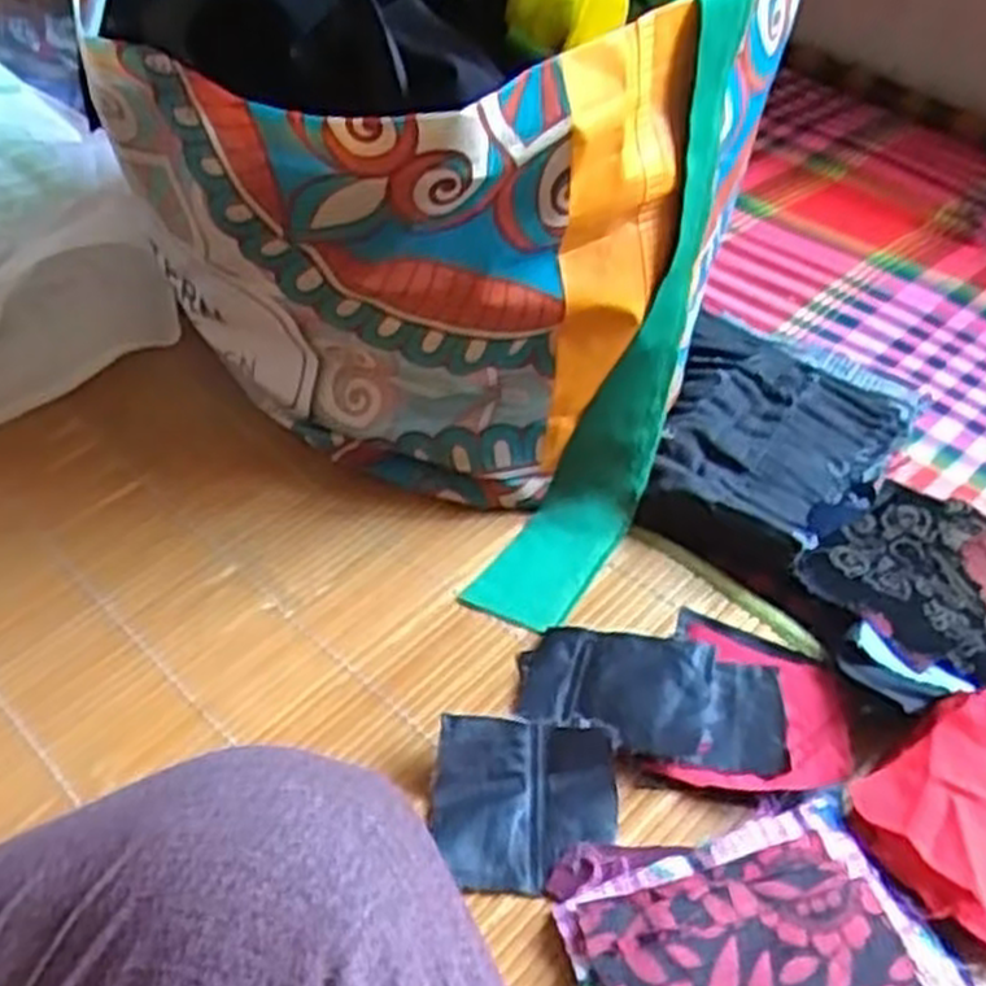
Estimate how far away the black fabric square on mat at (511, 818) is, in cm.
41.8
